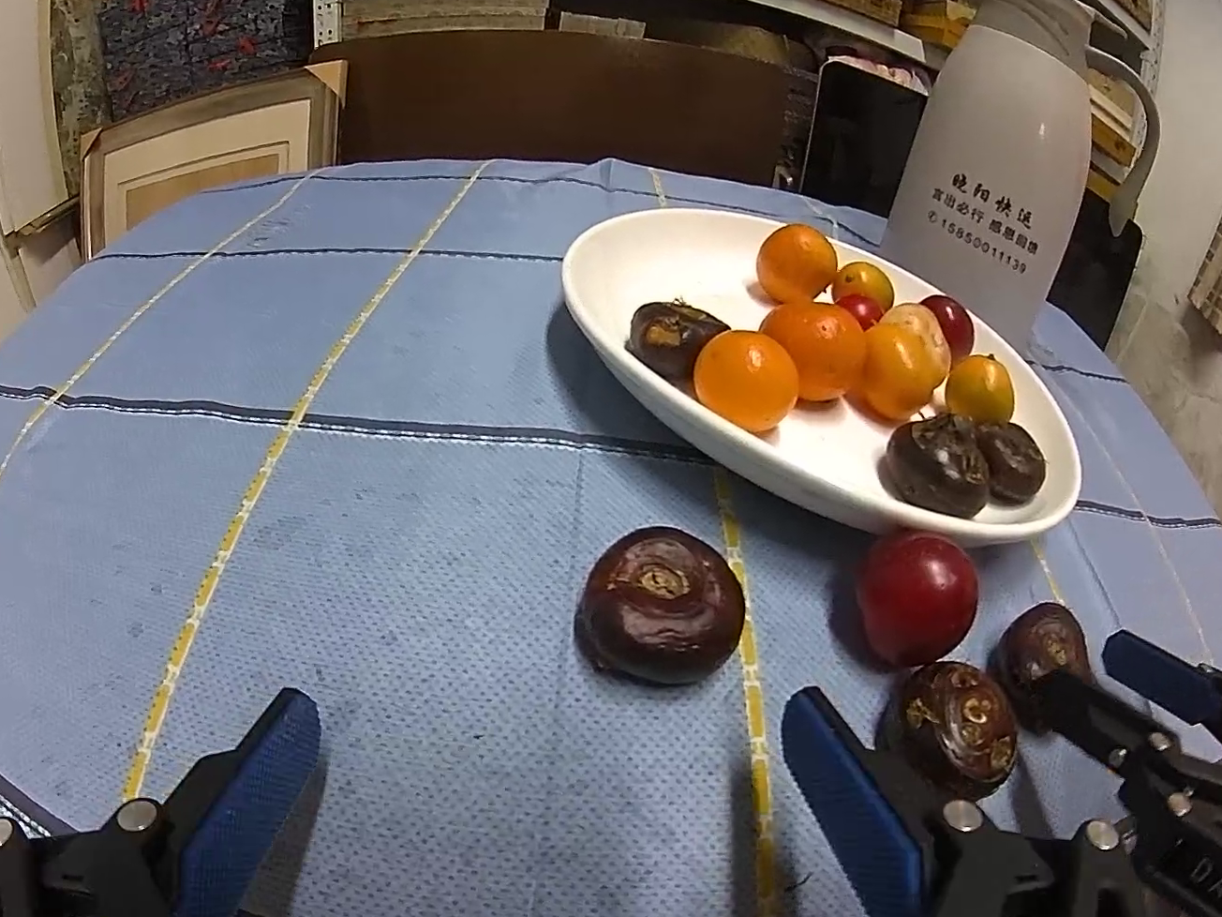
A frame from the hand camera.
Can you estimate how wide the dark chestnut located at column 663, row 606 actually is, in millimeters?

40

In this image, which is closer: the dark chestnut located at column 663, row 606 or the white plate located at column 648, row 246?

dark chestnut

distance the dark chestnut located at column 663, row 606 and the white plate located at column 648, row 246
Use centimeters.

22.1

